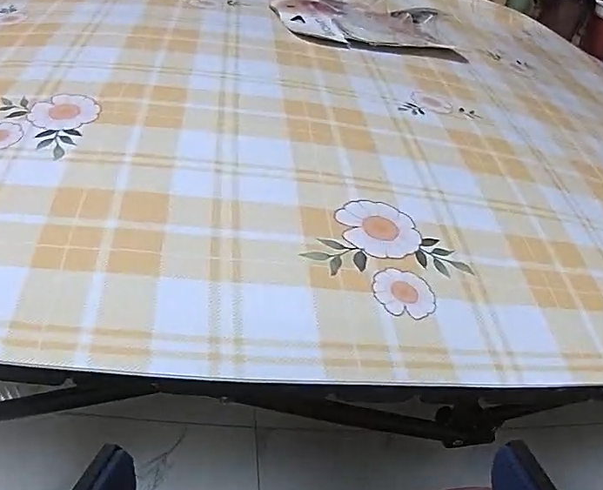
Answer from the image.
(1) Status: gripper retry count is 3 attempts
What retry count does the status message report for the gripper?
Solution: The status message reports 3 attempts.
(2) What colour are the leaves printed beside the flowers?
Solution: The leaves are dark green.
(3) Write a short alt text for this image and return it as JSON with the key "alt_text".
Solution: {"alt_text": "Table with a floral plaid covering, seen from above a pale tiled floor, with a package near the far edge"}
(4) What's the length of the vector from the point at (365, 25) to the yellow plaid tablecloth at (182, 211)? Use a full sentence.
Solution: The segment joining the point at (365, 25) and the yellow plaid tablecloth at (182, 211) has a length of 30.1 cm.
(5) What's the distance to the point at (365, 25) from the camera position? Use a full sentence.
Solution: As far as I can tell, the point at (365, 25) is 43.5 cm from the camera.
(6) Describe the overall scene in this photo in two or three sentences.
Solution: A table with a yellow and white plaid covering decorated with flowers fills most of the view. A plastic-looking package lies near the far edge, and a few containers are partly visible in the top right corner. Below the table's near edge are a dark metal frame and a pale tiled floor, with two dark gripper tips at the bottom.
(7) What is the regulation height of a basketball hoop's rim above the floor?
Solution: 10 feet (about 3.05 metres)
